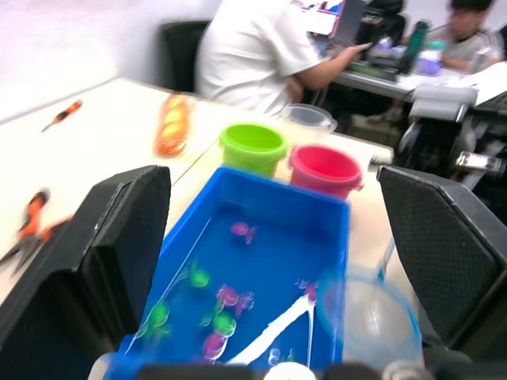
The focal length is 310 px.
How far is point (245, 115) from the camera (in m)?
0.817
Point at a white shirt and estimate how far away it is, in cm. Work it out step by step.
Location: (256, 43)
Opposite edges: (202, 37), (313, 65)
Size in pixels = sqrt((313 - 202)^2 + (65 - 37)^2) = 114 px
Actual size ≈ 35.4 cm
Depth = focal length * actual size / size in pixels = 310 * 35.4 / 114 = 96.3 cm
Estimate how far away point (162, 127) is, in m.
0.622
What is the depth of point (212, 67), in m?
0.973
